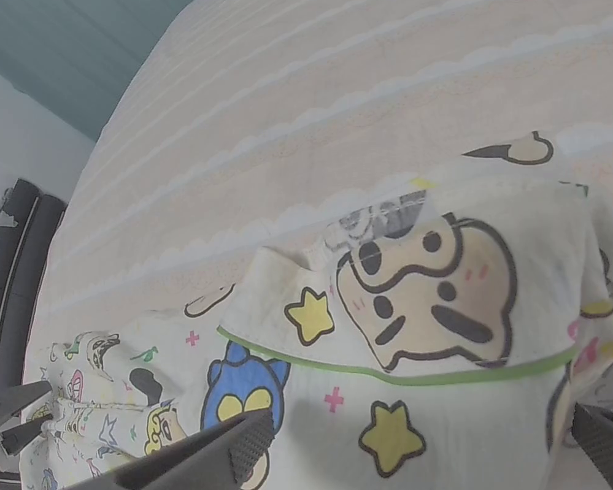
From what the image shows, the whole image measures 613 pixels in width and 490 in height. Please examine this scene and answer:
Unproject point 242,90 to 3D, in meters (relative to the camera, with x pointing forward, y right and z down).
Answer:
(0.295, -0.066, -0.143)

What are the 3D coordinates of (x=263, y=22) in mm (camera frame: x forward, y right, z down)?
(372, -71, -278)

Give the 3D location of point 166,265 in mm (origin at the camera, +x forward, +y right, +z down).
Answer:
(243, -106, 14)

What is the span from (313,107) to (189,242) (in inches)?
4.97

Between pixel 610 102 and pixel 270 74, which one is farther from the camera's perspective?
pixel 270 74

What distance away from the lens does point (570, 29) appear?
0.380 feet

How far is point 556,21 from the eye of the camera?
12.3 cm

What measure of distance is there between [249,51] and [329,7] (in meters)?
0.104

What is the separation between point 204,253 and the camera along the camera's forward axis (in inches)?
8.49

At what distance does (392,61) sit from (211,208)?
157 millimetres

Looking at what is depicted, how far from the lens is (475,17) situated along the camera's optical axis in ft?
0.530

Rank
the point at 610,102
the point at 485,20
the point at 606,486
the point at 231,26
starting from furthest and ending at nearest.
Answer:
the point at 231,26 → the point at 485,20 → the point at 610,102 → the point at 606,486

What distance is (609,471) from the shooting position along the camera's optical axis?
1.69 inches

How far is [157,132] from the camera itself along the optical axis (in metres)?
0.406

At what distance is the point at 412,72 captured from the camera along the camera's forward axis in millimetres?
170

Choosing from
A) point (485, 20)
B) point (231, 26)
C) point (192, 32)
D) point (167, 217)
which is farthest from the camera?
point (192, 32)

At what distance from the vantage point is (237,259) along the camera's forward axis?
190mm

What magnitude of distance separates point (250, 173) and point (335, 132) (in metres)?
0.067

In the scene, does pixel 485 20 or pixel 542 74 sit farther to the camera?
pixel 485 20

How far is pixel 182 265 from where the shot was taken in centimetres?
22.7

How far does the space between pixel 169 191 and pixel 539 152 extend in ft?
0.965

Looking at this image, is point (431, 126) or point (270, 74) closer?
point (431, 126)

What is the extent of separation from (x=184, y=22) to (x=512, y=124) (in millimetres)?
1012
